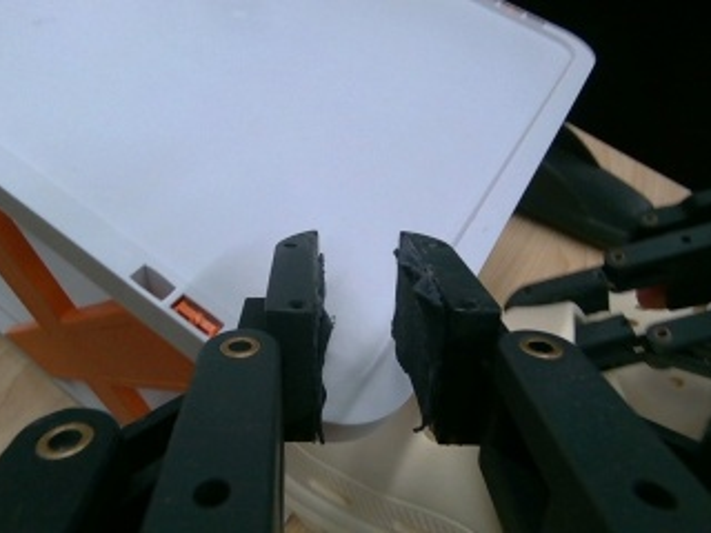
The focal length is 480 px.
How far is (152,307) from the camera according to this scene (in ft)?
0.34

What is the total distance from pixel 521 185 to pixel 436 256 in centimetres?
8.5

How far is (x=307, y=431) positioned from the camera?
3.10 inches

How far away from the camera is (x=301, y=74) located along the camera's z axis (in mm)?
175

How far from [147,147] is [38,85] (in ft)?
0.14

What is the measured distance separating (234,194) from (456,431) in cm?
8.5

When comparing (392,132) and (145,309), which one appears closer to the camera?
(145,309)

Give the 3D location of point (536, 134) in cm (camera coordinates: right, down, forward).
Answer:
(6.7, -4.9, 18.6)

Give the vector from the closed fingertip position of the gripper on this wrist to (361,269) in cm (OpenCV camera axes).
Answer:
(0.2, -0.6, 1.1)

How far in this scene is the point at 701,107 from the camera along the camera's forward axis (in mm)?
579

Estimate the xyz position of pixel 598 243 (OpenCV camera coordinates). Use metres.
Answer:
(0.202, -0.020, 0.422)

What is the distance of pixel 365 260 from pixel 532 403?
0.235 ft

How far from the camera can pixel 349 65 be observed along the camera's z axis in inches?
7.36

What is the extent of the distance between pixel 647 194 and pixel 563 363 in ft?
1.66

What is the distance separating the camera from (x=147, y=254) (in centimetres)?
10.9

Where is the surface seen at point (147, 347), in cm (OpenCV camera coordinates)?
(-5.8, 2.3, 12.8)

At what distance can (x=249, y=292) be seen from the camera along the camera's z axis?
11.4cm

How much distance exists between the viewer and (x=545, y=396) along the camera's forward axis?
6.4 centimetres

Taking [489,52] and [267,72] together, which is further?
[489,52]

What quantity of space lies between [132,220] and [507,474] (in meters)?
0.10

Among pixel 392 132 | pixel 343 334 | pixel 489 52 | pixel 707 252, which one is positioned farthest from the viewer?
pixel 489 52

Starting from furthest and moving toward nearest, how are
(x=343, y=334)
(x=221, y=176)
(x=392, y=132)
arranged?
(x=392, y=132), (x=221, y=176), (x=343, y=334)

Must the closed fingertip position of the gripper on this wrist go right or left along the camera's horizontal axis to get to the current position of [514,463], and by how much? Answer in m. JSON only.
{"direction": "right", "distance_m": 0.024}

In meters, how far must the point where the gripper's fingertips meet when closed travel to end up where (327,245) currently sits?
0.02

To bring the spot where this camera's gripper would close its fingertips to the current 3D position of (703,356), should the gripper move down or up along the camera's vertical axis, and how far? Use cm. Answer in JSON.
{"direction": "down", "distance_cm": 2.4}

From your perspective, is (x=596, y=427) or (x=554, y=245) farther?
(x=554, y=245)

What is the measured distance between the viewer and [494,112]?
7.51 inches
